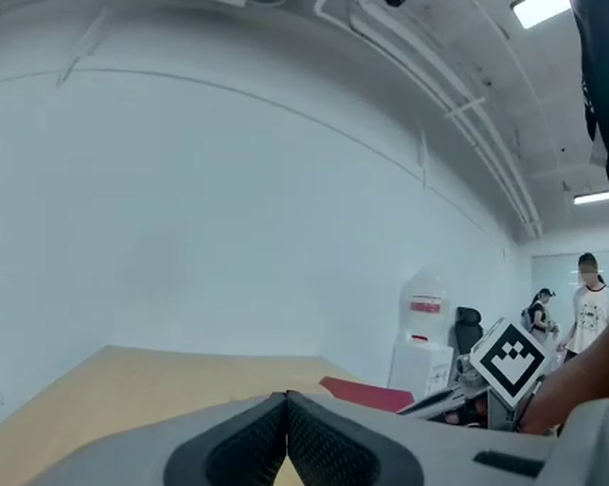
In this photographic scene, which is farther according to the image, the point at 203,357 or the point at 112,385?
the point at 203,357

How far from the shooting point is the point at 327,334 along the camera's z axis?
3.451 feet

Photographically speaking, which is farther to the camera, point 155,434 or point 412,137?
point 412,137

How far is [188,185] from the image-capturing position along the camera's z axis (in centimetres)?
86.1

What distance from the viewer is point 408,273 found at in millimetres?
1439

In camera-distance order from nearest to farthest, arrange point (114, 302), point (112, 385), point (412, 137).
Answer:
point (112, 385) → point (114, 302) → point (412, 137)

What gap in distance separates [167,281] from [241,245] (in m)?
0.35

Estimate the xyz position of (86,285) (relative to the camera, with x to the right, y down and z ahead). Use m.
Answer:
(-0.856, 0.127, 0.580)

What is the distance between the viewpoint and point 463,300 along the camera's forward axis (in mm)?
1837

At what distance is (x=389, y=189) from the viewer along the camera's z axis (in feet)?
4.88

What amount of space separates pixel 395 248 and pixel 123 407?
1544mm

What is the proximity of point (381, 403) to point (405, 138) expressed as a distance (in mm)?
1975

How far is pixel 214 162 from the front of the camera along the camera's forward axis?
93.8 cm

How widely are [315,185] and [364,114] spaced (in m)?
0.85

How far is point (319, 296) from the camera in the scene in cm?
106.4

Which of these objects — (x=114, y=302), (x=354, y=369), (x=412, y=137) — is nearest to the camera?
(x=114, y=302)

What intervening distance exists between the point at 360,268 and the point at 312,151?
0.72 meters

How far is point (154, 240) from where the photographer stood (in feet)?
2.46

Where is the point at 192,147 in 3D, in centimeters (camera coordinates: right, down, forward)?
(-50.4, -46.8, 90.0)

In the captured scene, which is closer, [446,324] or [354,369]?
[354,369]

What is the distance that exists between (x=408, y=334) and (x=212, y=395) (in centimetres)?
125.9

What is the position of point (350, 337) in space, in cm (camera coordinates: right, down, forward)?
(27.0, 52.3, 111.9)

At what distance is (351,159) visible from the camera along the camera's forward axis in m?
1.36
